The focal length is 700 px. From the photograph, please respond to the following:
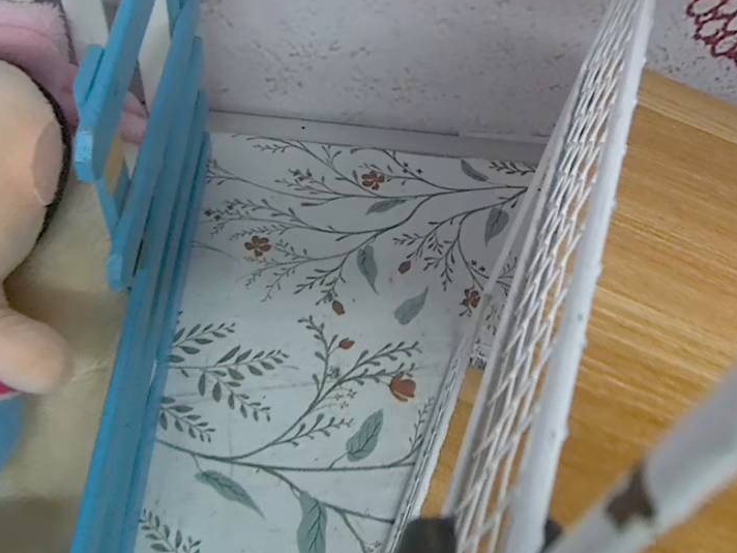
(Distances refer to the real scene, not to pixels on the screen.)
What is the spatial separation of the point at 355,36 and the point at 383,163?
87 mm

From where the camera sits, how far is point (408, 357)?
44.0 centimetres

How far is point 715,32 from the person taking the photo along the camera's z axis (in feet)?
1.52

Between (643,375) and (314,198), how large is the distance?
1.118 feet

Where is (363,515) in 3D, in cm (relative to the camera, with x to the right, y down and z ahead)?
(0.3, 11.4, 39.6)

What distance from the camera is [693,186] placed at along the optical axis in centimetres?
20.2

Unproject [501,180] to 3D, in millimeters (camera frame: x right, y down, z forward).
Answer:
(101, -68, 509)

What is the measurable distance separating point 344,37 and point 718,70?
0.958ft

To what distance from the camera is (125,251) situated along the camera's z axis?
0.31 metres

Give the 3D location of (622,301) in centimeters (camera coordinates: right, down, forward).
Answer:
(6.9, 0.6, 18.2)

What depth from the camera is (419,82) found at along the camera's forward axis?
1.679ft

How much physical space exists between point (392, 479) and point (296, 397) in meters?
0.07

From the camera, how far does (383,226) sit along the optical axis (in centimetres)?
48.2

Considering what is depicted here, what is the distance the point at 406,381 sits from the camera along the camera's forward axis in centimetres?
43.2

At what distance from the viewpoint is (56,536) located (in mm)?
336

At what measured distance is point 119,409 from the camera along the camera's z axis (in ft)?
1.05

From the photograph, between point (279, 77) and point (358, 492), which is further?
point (279, 77)

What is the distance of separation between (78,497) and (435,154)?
0.30 meters

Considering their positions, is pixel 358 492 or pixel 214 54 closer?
pixel 358 492

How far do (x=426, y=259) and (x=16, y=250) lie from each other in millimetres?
241
